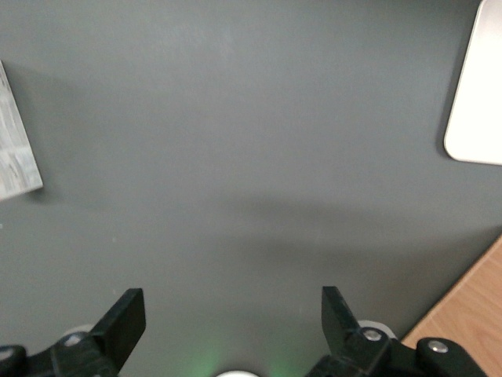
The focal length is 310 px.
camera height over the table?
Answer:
roughly 53.2 cm
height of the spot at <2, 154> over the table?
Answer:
roughly 6.2 cm
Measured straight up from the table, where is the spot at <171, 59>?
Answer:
roughly 0.0 cm
